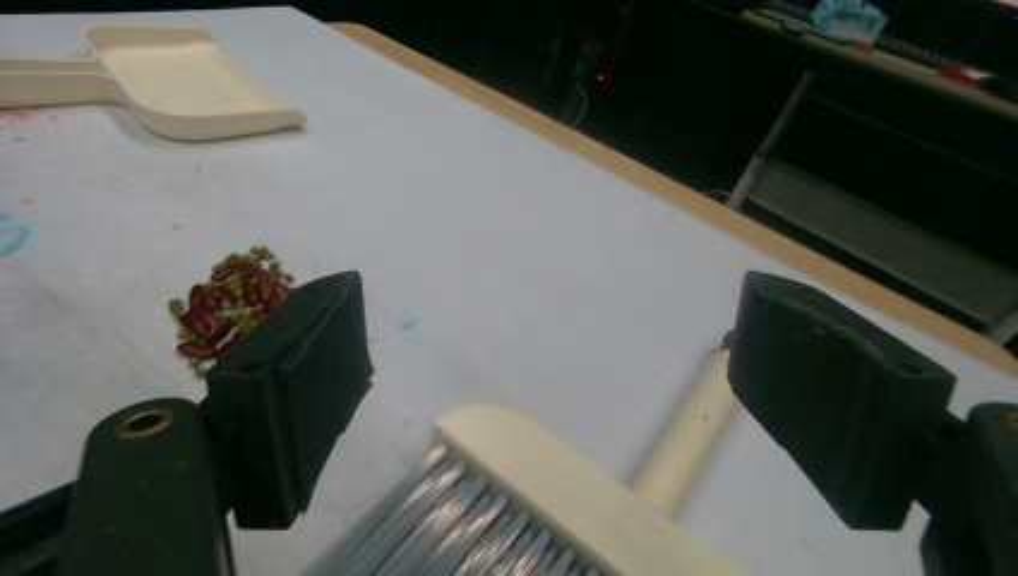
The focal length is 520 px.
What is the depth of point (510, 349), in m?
0.267
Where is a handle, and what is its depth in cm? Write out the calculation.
Position in the image: (666, 476)
Edge pixels: (678, 414), (715, 435)
Span in pixels = sqrt((715 - 678)^2 + (435 - 414)^2) = 43 px
Real span ≈ 2.0 cm
Depth = focal length * real span / span in pixels = 520 * 2.0 / 43 = 24.2 cm
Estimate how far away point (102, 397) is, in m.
0.196
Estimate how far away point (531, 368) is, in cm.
26.0
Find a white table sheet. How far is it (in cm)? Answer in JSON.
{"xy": [553, 284], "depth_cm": 31.7}
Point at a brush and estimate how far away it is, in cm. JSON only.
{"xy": [507, 507], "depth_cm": 18.5}
